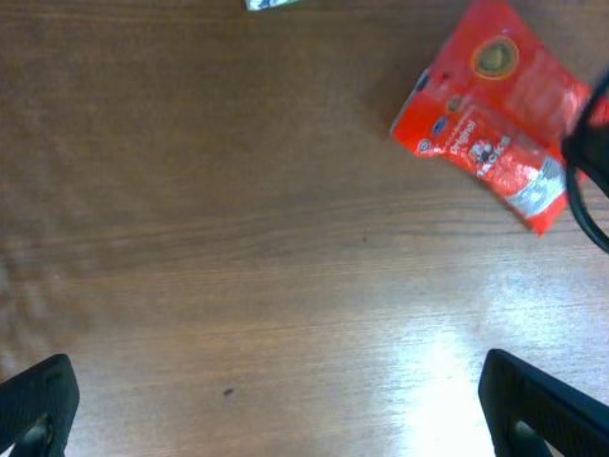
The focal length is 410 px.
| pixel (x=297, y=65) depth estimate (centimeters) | 29 |
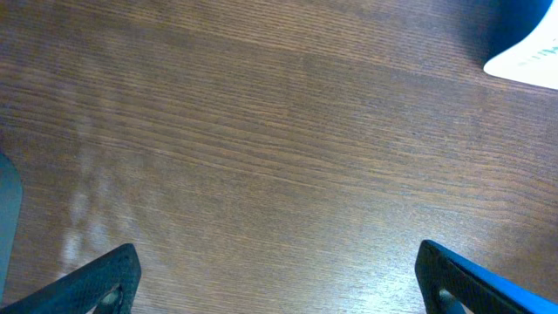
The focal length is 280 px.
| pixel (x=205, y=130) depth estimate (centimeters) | 23 |
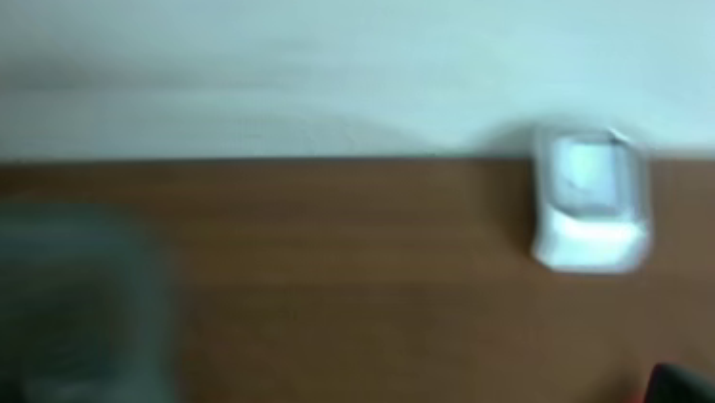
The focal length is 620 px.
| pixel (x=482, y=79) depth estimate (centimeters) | 61 |
